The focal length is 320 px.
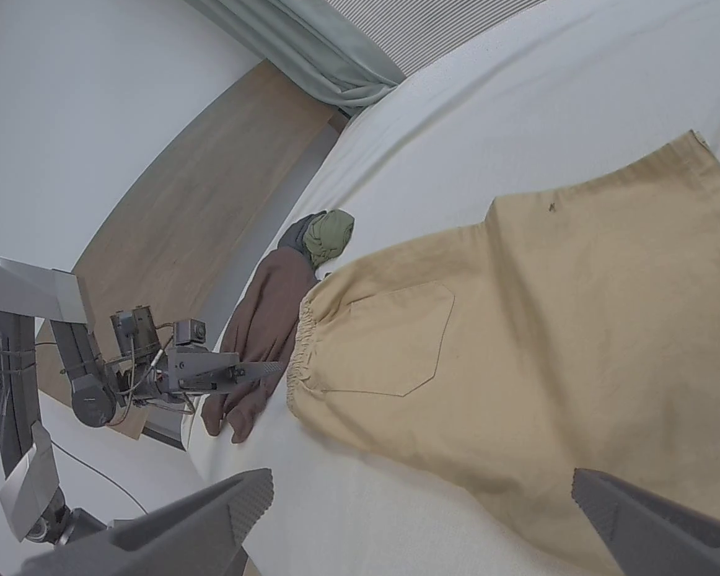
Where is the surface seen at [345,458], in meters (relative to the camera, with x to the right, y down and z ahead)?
(-0.019, 0.164, 0.289)

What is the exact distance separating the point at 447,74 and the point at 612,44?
0.544 meters

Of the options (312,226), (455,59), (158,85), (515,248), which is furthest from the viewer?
(158,85)

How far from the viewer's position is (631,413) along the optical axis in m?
0.127

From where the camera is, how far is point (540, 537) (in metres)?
0.128

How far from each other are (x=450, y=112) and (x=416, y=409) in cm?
57.4

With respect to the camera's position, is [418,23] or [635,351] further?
[418,23]

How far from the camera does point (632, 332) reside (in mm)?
148

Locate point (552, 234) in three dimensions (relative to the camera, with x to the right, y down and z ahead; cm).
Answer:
(14.6, -4.4, 21.7)

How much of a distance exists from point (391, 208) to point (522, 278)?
1.098 feet

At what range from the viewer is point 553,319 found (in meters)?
0.189

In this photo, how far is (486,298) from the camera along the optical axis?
260 millimetres

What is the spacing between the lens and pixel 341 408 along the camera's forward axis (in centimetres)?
27.7

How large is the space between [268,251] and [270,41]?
34.12 inches

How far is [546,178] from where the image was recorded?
27.8cm

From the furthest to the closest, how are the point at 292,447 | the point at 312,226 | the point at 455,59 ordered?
the point at 455,59 > the point at 312,226 > the point at 292,447

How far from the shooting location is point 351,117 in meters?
1.398

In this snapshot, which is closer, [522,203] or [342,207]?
[522,203]

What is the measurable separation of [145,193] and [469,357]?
1103 mm

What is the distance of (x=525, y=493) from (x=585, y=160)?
29.3cm

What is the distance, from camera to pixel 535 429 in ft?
0.551

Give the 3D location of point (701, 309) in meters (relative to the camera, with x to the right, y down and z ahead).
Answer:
(0.192, 0.009, 0.119)

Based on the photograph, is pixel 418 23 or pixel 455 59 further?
pixel 418 23
